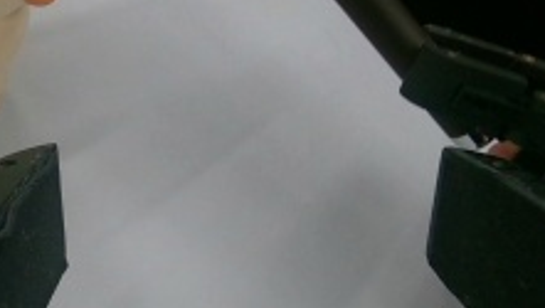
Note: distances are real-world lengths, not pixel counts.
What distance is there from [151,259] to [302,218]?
0.095 m

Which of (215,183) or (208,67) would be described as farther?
(208,67)

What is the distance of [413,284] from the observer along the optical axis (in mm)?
303

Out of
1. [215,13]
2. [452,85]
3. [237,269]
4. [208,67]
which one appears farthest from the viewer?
[215,13]

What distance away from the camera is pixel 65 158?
0.713ft

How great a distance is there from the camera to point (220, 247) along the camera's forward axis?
0.241 m

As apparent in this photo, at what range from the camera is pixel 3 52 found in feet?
0.545

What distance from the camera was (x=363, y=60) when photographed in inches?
16.39

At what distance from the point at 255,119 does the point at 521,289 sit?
229mm

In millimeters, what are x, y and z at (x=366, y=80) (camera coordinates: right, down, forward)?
(65, -53, 401)

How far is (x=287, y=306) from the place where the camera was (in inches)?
9.62

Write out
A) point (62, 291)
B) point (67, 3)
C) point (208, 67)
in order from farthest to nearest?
point (208, 67)
point (67, 3)
point (62, 291)

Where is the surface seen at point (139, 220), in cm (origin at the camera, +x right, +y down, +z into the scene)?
(-5.7, 2.8, 22.2)

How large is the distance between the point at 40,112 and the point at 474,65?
17.6 centimetres

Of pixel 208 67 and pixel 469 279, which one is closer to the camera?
pixel 469 279

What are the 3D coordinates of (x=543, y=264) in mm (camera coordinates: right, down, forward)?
(39, 16, 83)

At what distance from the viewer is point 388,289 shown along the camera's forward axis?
0.290 meters

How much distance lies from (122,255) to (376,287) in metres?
0.140

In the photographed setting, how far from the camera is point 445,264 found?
4.12 inches

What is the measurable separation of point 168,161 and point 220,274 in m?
0.060

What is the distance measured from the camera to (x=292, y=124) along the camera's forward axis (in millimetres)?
323

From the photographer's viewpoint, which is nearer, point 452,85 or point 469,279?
point 469,279

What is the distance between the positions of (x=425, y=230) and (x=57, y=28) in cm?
24.0
